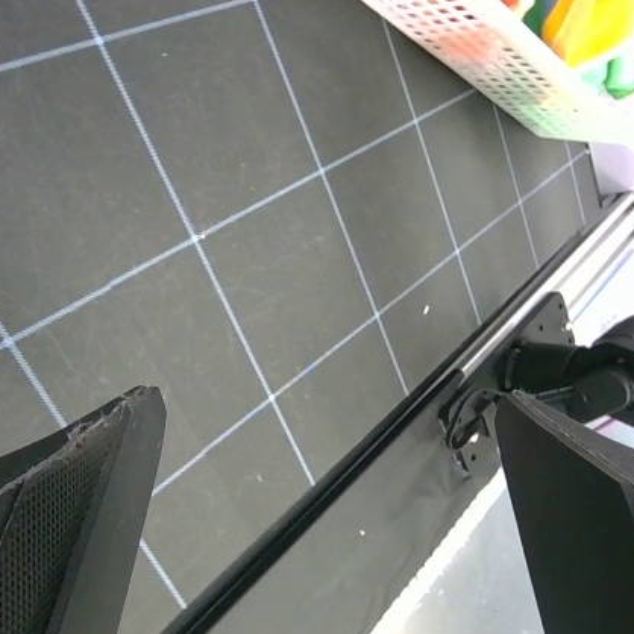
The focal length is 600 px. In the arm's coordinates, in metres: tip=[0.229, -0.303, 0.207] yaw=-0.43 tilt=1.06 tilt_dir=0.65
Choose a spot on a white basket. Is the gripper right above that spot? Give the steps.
White basket: at (434, 0)
Going straight down, the gripper lands at: (79, 366)
Gap right in the picture: about 0.180 m
Gap up in the picture: about 0.215 m
Picture right, in the arm's axes = (cos(yaw), sin(yaw)) = (cos(-0.43), sin(-0.43)) = (0.909, -0.417)
Picture up, in the arm's axes = (-sin(yaw), cos(yaw)) = (0.417, 0.909)
Move = gap right * picture right + gap up * picture up = 0.180 * (0.909, -0.417) + 0.215 * (0.417, 0.909) = (0.253, 0.120) m
Target = tip + move = (0.229, -0.303) + (0.253, 0.120) = (0.482, -0.183) m
Distance to move = sqrt(0.253^2 + 0.120^2) = 0.280 m
Lined up (within 0.02 m)? 0.280 >= 0.02, so no
